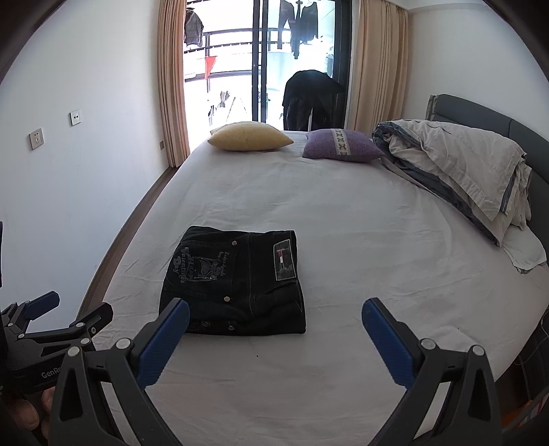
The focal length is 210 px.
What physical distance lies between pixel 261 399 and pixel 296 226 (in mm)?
412

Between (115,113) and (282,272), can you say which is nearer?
(282,272)

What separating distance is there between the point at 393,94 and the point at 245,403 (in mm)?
3032

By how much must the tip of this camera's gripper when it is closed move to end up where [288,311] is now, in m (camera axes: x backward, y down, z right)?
(-0.195, 0.083, 0.021)

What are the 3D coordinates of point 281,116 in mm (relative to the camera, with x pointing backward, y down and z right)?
(-2593, -1692, 99)

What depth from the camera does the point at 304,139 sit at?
50.37 inches

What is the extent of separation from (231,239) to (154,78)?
2314 mm

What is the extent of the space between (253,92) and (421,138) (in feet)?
6.924

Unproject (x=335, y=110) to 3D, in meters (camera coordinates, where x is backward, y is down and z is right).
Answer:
(-2.142, -1.547, 0.740)

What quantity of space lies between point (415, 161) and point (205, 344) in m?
1.147

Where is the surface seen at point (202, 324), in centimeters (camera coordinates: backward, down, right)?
(-29.0, 13.3, -11.0)

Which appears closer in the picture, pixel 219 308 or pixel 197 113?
pixel 219 308

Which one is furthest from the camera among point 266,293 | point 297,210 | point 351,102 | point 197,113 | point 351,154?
point 197,113

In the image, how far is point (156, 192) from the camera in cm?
199.1

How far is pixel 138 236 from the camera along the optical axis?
18.61 inches

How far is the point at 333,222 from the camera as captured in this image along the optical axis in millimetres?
567

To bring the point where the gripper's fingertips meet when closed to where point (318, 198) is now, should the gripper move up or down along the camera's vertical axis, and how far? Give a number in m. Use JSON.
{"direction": "up", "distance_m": 0.166}

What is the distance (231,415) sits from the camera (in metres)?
0.208

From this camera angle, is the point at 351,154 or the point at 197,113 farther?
the point at 197,113

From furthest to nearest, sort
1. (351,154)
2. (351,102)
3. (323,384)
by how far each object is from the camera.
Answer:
(351,102) > (351,154) > (323,384)

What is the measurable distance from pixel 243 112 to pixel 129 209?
7.940 feet

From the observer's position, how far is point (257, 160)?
0.911 meters

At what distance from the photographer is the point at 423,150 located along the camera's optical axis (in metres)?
0.777

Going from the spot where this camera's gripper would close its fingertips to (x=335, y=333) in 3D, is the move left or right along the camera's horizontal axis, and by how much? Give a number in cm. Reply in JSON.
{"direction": "right", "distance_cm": 10.2}

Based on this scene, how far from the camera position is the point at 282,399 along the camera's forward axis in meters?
0.235

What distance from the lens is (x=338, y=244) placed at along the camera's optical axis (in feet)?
1.636

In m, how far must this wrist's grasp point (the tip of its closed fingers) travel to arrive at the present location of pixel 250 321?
0.206
